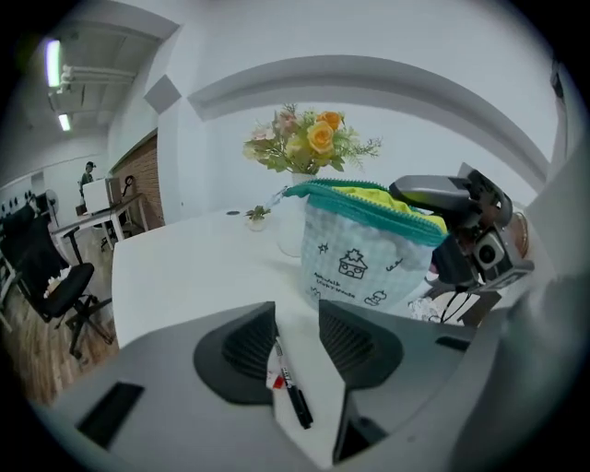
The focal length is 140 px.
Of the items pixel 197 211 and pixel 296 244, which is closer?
pixel 296 244

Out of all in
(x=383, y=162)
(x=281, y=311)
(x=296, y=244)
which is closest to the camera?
(x=281, y=311)

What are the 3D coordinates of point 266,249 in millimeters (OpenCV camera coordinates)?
(-81, 39, 378)

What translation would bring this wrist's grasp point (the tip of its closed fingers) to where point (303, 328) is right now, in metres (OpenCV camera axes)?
(0.003, 0.085, 0.073)

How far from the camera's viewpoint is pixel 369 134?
1.624ft

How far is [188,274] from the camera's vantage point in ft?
0.820

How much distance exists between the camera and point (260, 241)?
1.359 ft

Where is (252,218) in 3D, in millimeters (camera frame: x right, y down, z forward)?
(-149, -55, 456)

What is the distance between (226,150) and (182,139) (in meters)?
0.329

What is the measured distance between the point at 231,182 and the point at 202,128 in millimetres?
501

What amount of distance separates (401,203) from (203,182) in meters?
1.187

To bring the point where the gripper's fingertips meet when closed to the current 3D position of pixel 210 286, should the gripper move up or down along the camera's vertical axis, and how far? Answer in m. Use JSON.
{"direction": "down", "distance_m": 0.044}

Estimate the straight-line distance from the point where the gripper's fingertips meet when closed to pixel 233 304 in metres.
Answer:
0.161

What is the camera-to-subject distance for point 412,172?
0.487 metres

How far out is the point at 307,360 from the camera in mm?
139

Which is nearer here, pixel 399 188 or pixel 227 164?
pixel 399 188

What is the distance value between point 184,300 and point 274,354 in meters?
0.178

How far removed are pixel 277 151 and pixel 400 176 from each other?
1.857 feet

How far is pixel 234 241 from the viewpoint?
403 millimetres

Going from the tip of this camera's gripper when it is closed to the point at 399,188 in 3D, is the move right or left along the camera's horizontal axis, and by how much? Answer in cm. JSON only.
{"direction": "right", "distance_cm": 7.9}

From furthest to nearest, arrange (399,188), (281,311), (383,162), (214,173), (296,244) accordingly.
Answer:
(214,173), (383,162), (296,244), (281,311), (399,188)

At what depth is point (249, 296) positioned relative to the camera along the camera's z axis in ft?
0.747

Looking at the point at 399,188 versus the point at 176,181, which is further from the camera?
the point at 176,181

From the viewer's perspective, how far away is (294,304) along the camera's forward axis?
0.222m

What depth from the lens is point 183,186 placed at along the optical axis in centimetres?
77.5

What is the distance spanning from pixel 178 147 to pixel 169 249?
0.797 meters

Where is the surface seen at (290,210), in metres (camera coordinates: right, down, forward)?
(-0.013, -0.057, 0.320)
